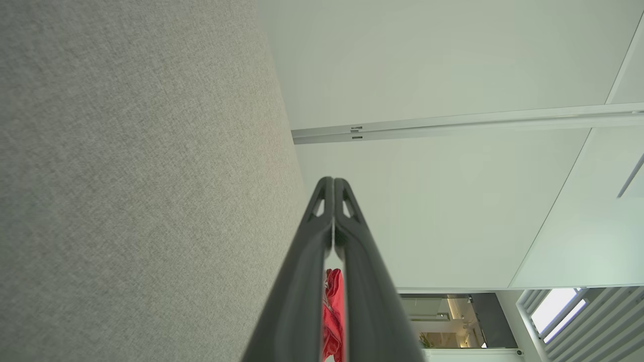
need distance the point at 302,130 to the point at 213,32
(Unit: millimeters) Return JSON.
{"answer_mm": 594}

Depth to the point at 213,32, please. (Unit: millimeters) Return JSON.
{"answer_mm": 221}

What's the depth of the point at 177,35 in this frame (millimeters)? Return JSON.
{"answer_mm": 177}

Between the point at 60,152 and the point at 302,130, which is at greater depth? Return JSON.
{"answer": "point at 302,130"}

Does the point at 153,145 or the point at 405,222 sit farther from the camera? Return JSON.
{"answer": "point at 405,222"}

